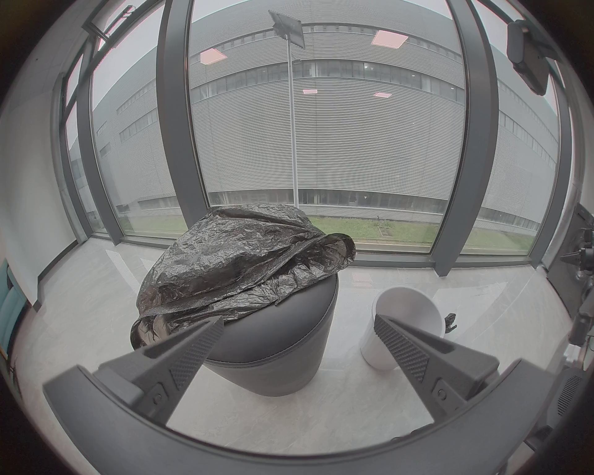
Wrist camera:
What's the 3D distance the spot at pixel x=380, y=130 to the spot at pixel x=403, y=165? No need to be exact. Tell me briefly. My estimate is 8 inches.
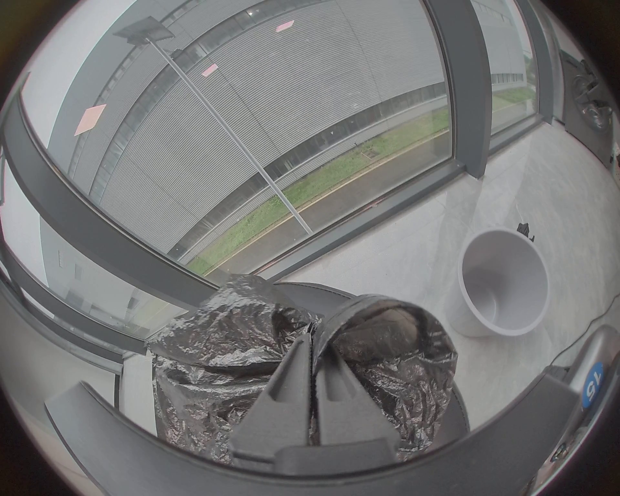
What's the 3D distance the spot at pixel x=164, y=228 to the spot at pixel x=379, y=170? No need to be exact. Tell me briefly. My estimate is 32 inches.
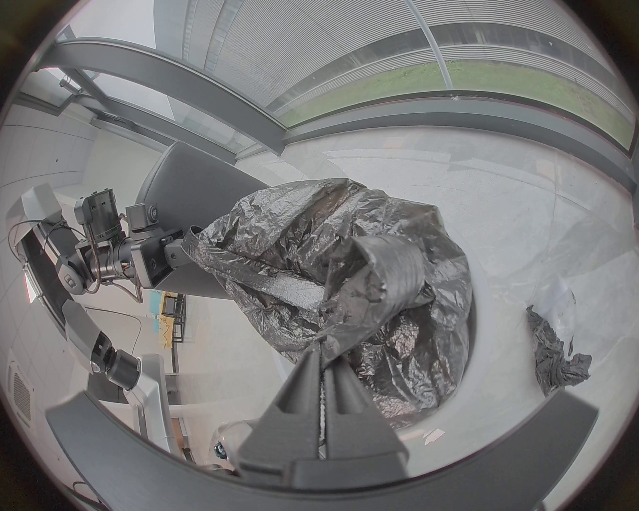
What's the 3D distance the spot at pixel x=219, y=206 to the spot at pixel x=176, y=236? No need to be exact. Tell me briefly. My estimate is 3 inches.
